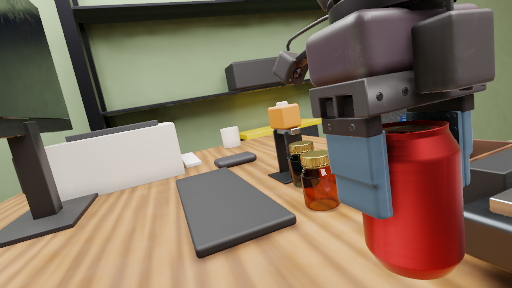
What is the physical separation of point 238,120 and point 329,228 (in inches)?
56.34

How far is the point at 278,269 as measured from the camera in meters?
0.313

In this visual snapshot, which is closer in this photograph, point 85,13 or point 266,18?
point 85,13

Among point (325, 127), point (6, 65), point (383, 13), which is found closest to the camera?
point (383, 13)

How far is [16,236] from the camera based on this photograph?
55.7 cm

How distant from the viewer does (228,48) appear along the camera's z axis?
170.4 cm

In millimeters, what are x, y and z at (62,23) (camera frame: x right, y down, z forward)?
(-884, -551, 1200)

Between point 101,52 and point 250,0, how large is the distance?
34.97 inches

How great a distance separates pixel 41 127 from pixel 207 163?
1.690 ft

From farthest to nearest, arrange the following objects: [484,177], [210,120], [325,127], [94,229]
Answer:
[210,120]
[94,229]
[484,177]
[325,127]

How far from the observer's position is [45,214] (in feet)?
2.153

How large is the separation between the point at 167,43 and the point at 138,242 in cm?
140.1

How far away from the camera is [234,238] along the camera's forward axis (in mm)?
377

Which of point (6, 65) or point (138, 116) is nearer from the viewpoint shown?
point (6, 65)

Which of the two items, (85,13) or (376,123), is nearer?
(376,123)

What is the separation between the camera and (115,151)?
828mm

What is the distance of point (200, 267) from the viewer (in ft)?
1.136

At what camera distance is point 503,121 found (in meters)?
2.787

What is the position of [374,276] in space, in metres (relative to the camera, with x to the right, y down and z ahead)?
(0.124, 0.138, 0.274)

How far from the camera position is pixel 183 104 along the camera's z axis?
1.636m

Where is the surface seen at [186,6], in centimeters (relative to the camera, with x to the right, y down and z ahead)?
(-37.7, -74.6, 142.6)

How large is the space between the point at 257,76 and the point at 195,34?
481 mm

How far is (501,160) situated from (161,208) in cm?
59.1
